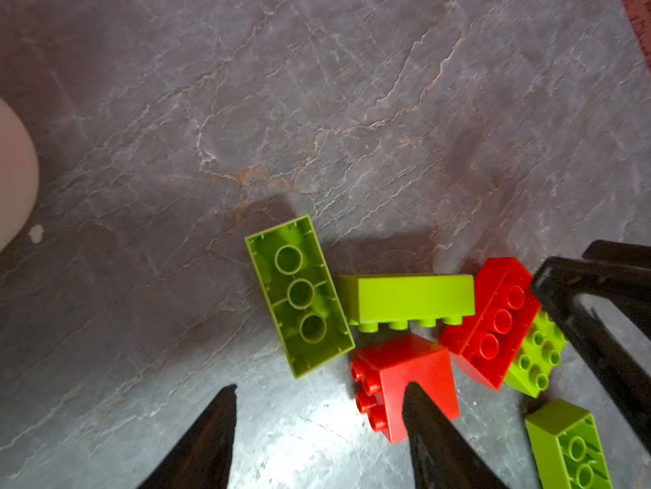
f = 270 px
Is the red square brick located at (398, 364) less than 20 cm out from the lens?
yes

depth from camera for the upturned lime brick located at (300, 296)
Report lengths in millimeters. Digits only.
131

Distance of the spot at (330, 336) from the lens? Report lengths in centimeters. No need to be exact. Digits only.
13

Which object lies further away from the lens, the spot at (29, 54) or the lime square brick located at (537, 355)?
lime square brick located at (537, 355)

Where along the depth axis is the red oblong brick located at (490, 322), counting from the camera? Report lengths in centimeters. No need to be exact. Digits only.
16

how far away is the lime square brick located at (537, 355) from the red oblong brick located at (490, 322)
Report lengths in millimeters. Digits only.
40

